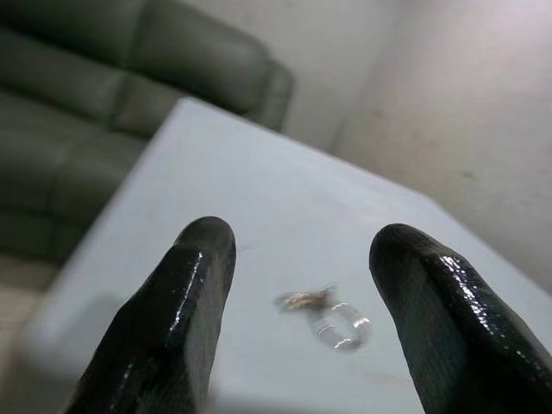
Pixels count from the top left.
In this picture, how far from the camera is the spot at pixel (x=297, y=385)? Tell me briefly.
Approximately 0.190 m.

Depth-wise, which is further back, the spot at pixel (x=90, y=185) or the spot at pixel (x=404, y=285)? Answer in a sentence.
It would be the spot at pixel (x=90, y=185).

Estimate how far from the lens the spot at pixel (x=261, y=219) is. Tell me briefly.
0.383 m from the camera.

Could you check if the spot at pixel (x=519, y=218) is closer to the camera than 0.38 m?
nope

Which is nearer in depth, the spot at pixel (x=267, y=373) or the spot at pixel (x=514, y=204)? Tell me briefly.
the spot at pixel (x=267, y=373)

How far is the spot at pixel (x=404, y=285) located from the spot at pixel (x=261, y=219)? Tell me briefly.
Just about 0.303 m.

